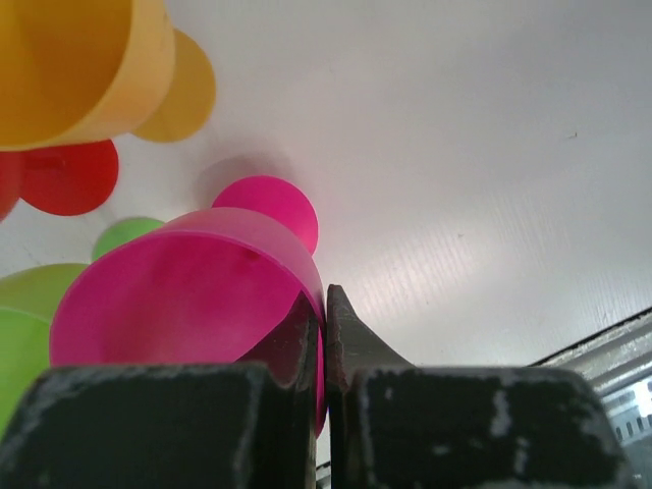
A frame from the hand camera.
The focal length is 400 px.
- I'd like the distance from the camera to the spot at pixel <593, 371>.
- Its depth is about 36 centimeters.
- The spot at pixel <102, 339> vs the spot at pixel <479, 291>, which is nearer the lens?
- The spot at pixel <102, 339>, by the look of it.
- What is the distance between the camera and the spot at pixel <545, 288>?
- It's 34 centimeters away.
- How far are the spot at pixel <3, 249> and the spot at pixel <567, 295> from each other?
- Roughly 45 centimeters in a straight line.
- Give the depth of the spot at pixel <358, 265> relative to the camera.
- Depth: 31 centimeters.
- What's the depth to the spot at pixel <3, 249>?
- It's 28 centimeters away.
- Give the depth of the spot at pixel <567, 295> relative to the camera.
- I'd say 34 centimeters.
